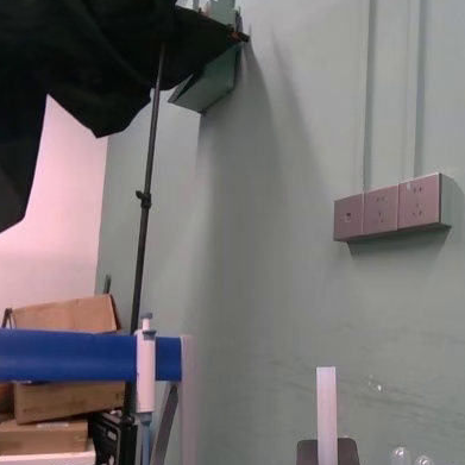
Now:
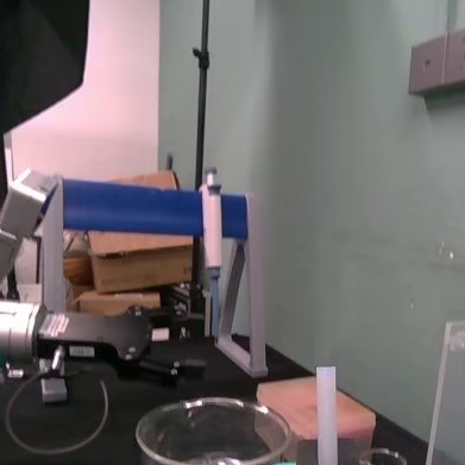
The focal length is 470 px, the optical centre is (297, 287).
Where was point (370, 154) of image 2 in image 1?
[301, 289]
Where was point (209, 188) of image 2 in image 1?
[144, 333]
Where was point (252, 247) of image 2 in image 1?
[186, 388]
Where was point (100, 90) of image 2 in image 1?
[41, 214]
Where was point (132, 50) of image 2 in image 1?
[77, 179]
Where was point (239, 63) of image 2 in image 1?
[180, 199]
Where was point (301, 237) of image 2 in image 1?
[237, 365]
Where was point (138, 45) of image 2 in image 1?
[84, 175]
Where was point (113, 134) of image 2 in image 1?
[51, 256]
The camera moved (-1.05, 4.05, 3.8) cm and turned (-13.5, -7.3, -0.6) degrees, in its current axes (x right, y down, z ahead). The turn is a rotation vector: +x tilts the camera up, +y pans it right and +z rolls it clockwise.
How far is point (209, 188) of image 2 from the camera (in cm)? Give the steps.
Match in image 1: (144, 333)
Lens distortion: small
With the camera's turn undone = (144, 333) rotated by (13.5, 7.3, 0.6) degrees = (208, 221)
Parallax in y = 221 - 188 = 33 px
Pixels from centre = 221 - 287 = -66 px
Depth = (focal length * move down - pixels from centre * move ahead) / parallax = (470 * 4.05 - (-66) * 3.8) / 33 = (1903.5 - (-250.8)) / 33 = 2154.3 / 33 = 65.3 cm
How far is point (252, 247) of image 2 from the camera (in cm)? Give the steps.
Match in image 1: (186, 388)
Lens distortion: small
With the camera's turn undone = (186, 388) rotated by (13.5, 7.3, 0.6) degrees = (249, 274)
Parallax in y = 274 - 247 = 27 px
Pixels from centre = 274 - 287 = -13 px
Depth = (focal length * move down - pixels from centre * move ahead) / parallax = (470 * 4.05 - (-13) * 3.8) / 27 = (1903.5 - (-49.4)) / 27 = 1952.9 / 27 = 72.3 cm
